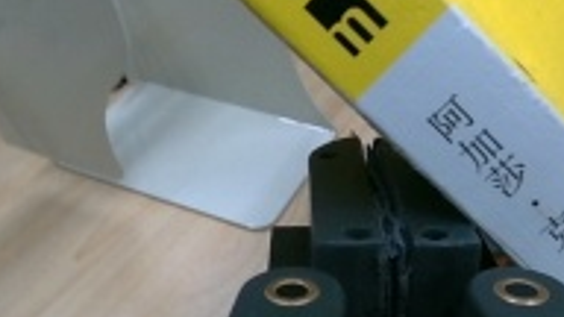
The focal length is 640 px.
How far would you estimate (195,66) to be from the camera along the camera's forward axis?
38.2 centimetres

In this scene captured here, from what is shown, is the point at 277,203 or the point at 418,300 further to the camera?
the point at 277,203

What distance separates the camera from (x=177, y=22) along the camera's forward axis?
0.367 metres

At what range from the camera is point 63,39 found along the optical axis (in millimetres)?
261

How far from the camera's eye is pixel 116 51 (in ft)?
0.824

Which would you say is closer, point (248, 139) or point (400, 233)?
point (400, 233)

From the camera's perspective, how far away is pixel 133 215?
1.057 feet

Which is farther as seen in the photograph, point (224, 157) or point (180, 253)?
point (224, 157)

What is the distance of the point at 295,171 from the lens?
33.6cm

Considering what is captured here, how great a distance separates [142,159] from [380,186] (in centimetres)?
26.7

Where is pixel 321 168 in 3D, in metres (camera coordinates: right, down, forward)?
(0.007, 0.002, 0.107)

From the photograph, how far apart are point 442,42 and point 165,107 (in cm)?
31.9

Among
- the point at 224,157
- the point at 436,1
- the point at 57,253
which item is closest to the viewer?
the point at 436,1

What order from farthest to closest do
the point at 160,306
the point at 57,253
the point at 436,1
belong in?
the point at 57,253, the point at 160,306, the point at 436,1

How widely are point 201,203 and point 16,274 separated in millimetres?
91

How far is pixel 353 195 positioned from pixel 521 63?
0.101ft

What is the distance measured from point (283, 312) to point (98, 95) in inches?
8.71

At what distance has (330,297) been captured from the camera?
7.4cm

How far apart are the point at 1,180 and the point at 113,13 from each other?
0.157 meters

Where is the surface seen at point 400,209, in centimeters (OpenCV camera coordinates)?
(1.7, 0.8, 9.1)

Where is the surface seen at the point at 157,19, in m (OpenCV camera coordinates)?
(-0.069, -0.078, 0.372)

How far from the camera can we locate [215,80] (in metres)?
0.380

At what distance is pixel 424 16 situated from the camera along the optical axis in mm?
81
